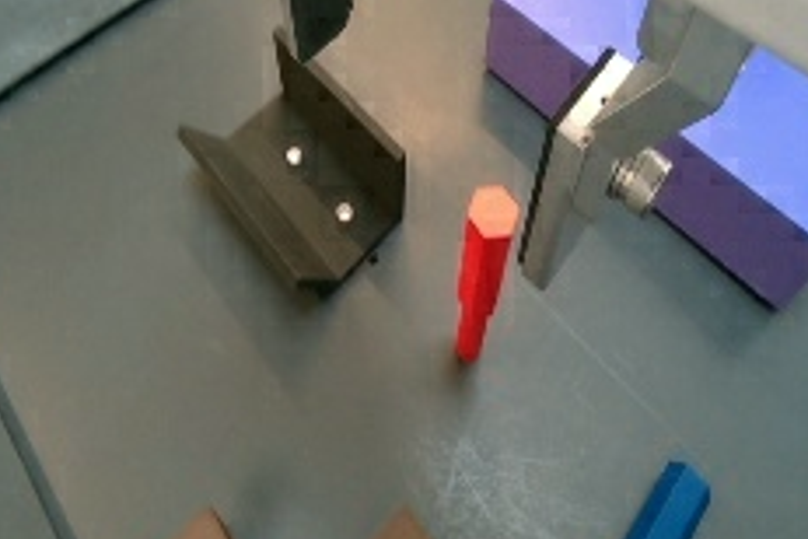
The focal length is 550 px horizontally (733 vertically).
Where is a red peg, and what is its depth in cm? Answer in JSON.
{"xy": [494, 215], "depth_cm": 23.7}
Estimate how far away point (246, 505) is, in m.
0.282
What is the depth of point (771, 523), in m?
0.279
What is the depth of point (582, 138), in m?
0.107
